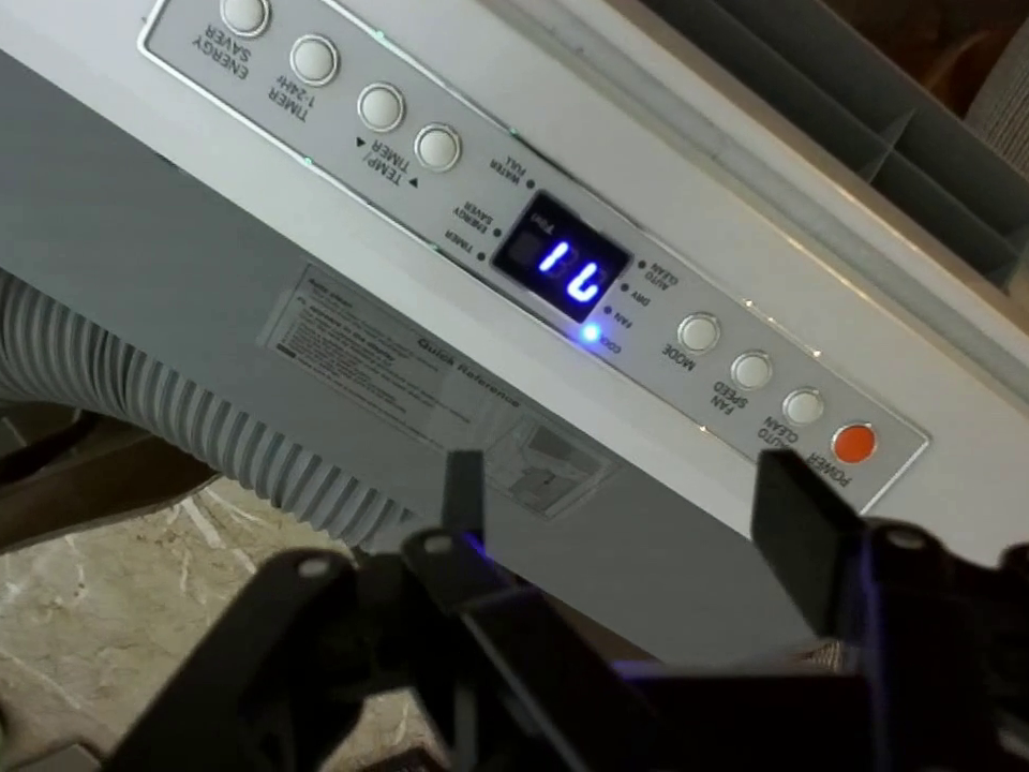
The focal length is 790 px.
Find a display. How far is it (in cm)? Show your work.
Location: (560, 258)
Endpoints: (516, 227), (607, 290)
Apparent span = √((607 - 516)² + (290 - 227)²) = 111 px
Physical span ≈ 3.9 cm
Depth = focal length × physical span / apparent span = 790 × 3.9 / 111 = 27.8 cm
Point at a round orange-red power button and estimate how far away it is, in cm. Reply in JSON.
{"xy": [855, 438], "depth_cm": 30.0}
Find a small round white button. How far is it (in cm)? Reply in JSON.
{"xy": [312, 52], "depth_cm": 25.3}
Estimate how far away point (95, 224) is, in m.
0.318
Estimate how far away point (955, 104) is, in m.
0.645
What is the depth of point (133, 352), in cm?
55.8
